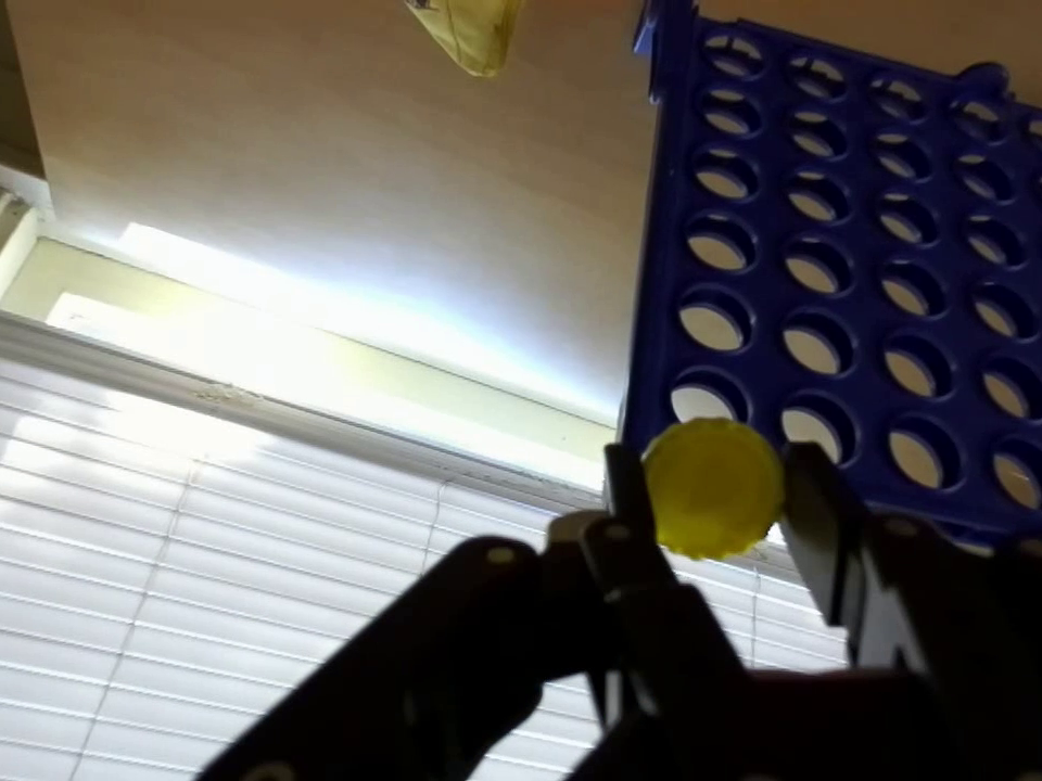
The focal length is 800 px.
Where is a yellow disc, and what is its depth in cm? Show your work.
Position in the image: (713, 498)
Edge pixels: (703, 417), (729, 557)
Size in pixels = √((729 − 703)² + (557 − 417)²) = 142 px
Real size ≈ 2.8 cm
Depth = focal length × real size ÷ size in pixels = 800 × 2.8 ÷ 142 = 15.8 cm
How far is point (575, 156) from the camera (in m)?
0.464
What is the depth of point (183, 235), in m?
0.599
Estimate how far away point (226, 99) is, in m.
0.468
